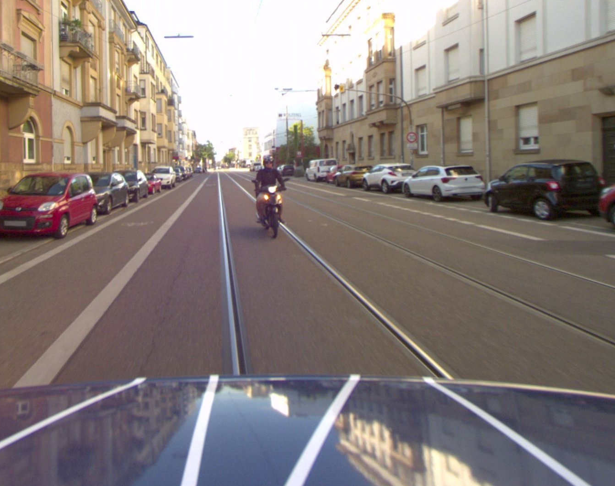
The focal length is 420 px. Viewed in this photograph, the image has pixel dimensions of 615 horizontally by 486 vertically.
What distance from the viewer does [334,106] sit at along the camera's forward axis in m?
44.4

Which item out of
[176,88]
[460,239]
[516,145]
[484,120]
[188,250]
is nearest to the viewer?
[188,250]

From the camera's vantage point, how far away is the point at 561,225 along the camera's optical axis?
42.3ft

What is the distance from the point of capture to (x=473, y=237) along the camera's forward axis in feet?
34.6

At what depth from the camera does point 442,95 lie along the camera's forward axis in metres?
22.9

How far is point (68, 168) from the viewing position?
18532 mm

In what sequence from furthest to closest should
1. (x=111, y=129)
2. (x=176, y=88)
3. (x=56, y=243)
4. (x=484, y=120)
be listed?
(x=176, y=88) > (x=111, y=129) > (x=484, y=120) > (x=56, y=243)

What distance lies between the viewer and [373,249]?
8.78 meters

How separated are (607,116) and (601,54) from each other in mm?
2015

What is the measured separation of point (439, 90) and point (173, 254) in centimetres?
1996

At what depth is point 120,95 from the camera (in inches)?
1095

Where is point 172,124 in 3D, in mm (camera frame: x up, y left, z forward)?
(17520, 20382, 57964)

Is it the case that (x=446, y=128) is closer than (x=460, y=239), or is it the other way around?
(x=460, y=239)

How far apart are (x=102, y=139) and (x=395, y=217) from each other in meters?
18.8

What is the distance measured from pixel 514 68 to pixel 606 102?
460 cm

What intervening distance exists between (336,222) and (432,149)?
50.4 ft

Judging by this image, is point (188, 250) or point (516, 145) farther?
point (516, 145)

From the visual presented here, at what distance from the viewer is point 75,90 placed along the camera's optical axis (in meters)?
19.0

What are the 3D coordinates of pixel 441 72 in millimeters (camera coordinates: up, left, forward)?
(9005, -6819, 22705)

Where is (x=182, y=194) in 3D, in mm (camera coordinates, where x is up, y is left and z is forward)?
(2685, 7342, 23128)

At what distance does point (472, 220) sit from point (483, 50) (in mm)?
10720

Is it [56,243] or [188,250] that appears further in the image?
[56,243]

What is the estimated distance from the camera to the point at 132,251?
799cm
